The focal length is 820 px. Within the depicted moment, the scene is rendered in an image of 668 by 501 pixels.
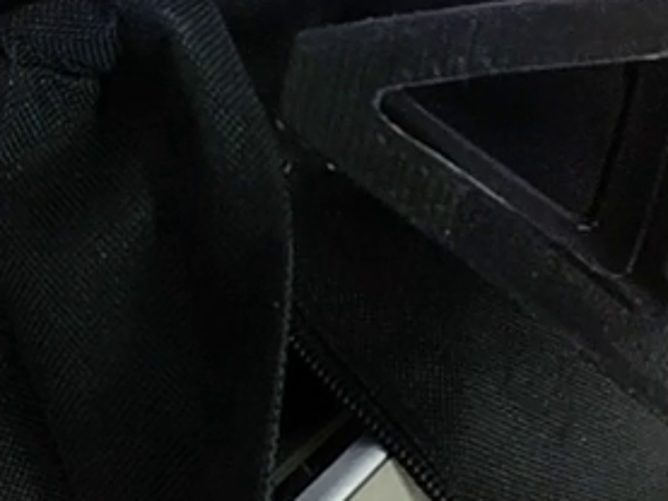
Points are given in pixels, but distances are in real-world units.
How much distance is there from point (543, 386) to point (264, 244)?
2.22 inches

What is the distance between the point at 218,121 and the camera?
11.4 centimetres

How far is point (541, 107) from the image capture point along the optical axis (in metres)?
0.15

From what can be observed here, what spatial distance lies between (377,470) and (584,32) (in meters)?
0.07

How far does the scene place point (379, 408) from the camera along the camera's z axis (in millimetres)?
124

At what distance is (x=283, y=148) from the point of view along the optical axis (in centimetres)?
12.4

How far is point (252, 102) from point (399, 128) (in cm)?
2.2

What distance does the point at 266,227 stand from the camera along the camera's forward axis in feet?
0.37

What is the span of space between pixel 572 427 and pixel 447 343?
1.16 inches

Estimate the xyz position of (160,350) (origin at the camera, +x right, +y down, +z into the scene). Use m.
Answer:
(-0.026, 0.015, 0.120)

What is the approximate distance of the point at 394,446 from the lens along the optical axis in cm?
12.5

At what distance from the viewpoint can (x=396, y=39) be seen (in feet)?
0.37

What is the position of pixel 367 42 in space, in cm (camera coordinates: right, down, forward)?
(0.5, -3.0, 11.5)

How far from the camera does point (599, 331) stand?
11.3 cm

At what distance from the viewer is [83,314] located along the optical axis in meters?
0.12

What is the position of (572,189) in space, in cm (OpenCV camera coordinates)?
(4.4, -1.1, 14.5)

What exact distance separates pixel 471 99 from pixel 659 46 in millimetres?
48

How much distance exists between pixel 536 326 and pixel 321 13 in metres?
0.07
